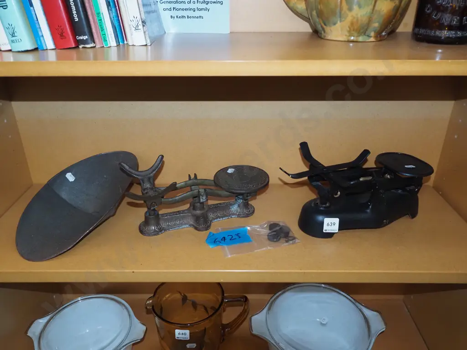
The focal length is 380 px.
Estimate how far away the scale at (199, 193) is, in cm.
69.0
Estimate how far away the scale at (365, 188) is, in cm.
69.1
